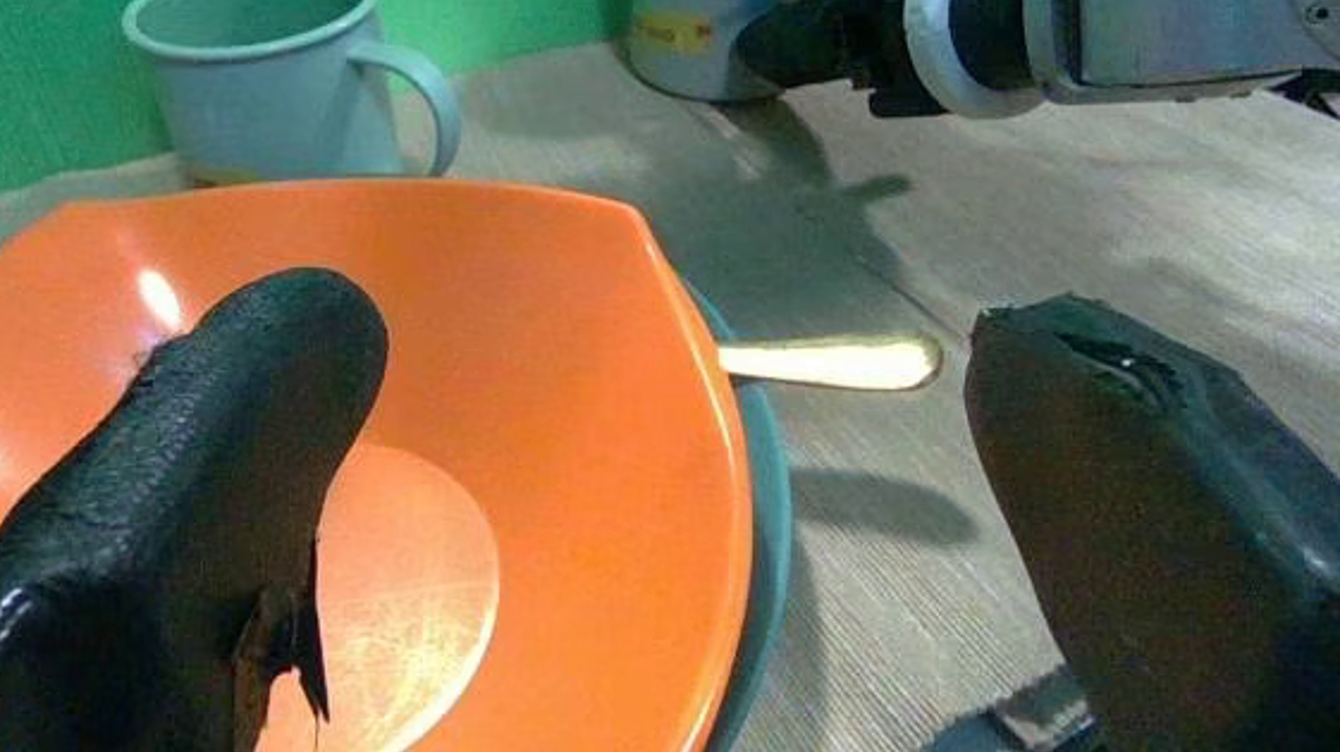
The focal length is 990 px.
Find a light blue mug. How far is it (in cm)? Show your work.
Position in the image: (271, 58)
Edges: (153, 71), (427, 61)
Size in pixels = √((427 - 153)² + (71 - 61)²) = 274 px
Physical size ≈ 8.5 cm
Distance from the camera = focal length × physical size / size in pixels = 990 × 8.5 / 274 = 30.7 cm
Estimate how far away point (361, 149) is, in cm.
32.8
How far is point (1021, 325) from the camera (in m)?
0.09
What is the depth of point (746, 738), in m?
0.20
